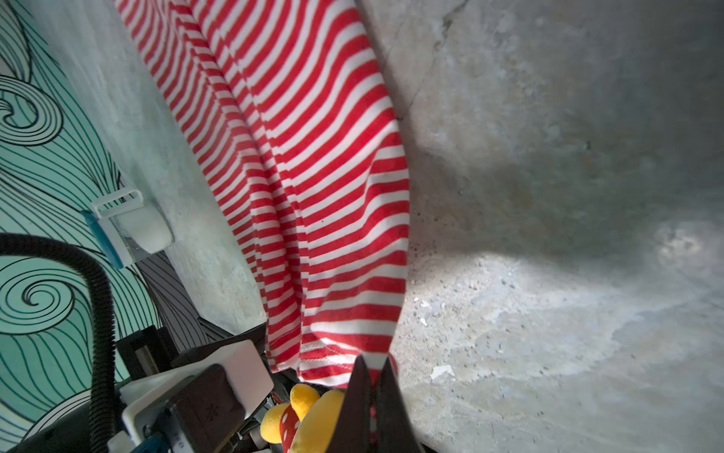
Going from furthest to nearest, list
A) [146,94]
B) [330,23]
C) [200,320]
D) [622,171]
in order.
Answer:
[200,320] > [146,94] > [330,23] > [622,171]

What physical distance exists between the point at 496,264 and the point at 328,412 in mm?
82

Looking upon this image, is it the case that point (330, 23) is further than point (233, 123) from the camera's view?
No

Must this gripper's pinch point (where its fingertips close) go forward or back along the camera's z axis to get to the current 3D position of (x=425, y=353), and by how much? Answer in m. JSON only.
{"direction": "forward", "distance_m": 0.065}

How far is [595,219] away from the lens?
0.269ft

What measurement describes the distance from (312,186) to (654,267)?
0.137 m

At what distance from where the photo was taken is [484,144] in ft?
0.304

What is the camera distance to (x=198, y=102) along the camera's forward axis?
0.617 ft

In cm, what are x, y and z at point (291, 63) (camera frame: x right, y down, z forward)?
(-3.8, -7.0, 12.0)

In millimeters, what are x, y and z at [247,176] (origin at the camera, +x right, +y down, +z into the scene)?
(-80, -28, 163)

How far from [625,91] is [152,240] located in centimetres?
54.7

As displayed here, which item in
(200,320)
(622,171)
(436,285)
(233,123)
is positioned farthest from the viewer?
(200,320)

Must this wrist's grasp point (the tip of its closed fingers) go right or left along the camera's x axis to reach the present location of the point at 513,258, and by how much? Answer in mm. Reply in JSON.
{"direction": "right", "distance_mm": 58}

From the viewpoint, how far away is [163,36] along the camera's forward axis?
0.182m

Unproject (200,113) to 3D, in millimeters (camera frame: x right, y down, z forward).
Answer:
(-130, -78, 193)

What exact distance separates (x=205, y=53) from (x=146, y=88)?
168 mm

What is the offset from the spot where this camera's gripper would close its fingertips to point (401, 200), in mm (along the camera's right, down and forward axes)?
(14, -59, 11)

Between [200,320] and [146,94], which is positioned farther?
[200,320]

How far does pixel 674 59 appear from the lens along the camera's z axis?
2.38 inches

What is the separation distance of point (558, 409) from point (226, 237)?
0.313 metres

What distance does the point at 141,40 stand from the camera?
0.668 ft

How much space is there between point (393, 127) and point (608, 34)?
0.065m

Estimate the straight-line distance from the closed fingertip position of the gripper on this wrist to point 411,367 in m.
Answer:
0.094

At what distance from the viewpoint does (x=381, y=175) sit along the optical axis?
4.23 inches

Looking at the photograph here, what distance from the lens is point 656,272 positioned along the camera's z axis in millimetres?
78

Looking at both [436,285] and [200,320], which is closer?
[436,285]

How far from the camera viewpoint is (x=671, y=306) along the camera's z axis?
0.079 meters
